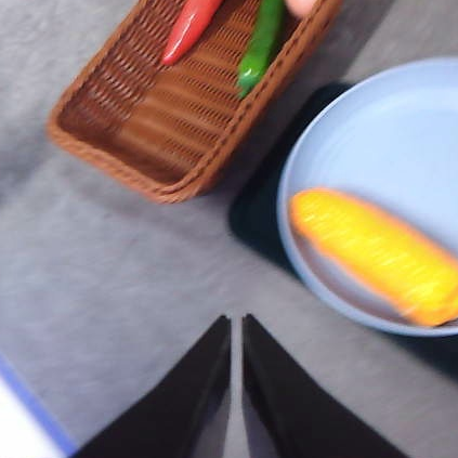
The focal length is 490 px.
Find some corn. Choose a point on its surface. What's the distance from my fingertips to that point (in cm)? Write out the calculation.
Where the fingertips would meet: at (237, 329), depth ≈ 12.3 cm
Corn: at (380, 256), depth ≈ 29.9 cm
Ahead = object depth - fingertip depth = 29.9 - 12.3 = 17.6 cm
Right of the fingertips ≈ 8.9 cm
Down from the fingertips ≈ -0.3 cm
Total distance = √(ahead² + right² + down²) = √(17.6² + 8.9² + (-0.3)²) = 19.7 cm
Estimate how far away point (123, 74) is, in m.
0.479
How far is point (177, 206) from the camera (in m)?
0.430
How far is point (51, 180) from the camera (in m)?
0.501
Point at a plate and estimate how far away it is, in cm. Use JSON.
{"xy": [442, 127], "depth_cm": 36.2}
